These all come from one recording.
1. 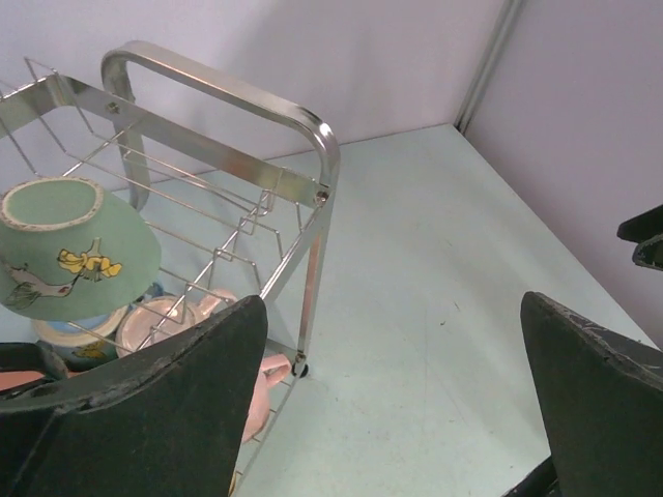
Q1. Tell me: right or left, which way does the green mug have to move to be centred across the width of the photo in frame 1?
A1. right

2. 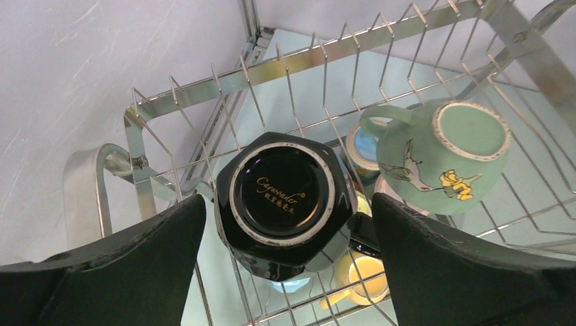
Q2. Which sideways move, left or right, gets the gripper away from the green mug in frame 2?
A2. left

